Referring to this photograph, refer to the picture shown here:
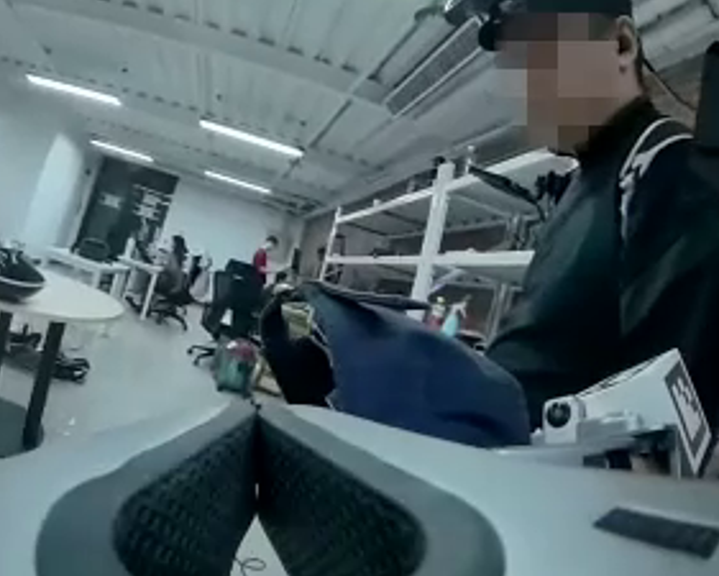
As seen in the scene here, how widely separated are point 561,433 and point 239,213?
4893mm

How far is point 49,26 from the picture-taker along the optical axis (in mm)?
2380

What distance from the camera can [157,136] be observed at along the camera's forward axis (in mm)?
3978

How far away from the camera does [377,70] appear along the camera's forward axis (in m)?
2.790

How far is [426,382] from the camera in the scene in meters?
0.177

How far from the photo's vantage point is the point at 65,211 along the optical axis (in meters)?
3.837

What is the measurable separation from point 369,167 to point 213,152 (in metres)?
1.906

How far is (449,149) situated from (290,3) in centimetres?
188.6

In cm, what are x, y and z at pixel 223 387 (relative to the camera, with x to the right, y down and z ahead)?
(-115.8, 92.0, 329.6)

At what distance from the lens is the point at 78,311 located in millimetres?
1224

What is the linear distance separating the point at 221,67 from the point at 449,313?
9.466 feet

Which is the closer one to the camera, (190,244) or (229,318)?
(229,318)

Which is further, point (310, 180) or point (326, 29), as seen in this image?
point (310, 180)

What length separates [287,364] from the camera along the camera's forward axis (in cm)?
22.6

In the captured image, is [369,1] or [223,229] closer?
[369,1]

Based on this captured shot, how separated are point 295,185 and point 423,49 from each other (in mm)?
2551

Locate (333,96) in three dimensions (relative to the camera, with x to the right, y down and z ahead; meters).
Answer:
(-0.171, -1.729, 3.253)

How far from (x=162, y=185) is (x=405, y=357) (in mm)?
5026

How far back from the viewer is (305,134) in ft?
13.652

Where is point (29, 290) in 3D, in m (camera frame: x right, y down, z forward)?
(-1.118, 0.054, 1.030)

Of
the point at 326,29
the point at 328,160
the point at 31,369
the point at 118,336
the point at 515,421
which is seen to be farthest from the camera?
the point at 328,160

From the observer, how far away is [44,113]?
3.443 metres

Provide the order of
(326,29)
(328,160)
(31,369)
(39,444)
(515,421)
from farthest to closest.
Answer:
(328,160) → (326,29) → (31,369) → (39,444) → (515,421)
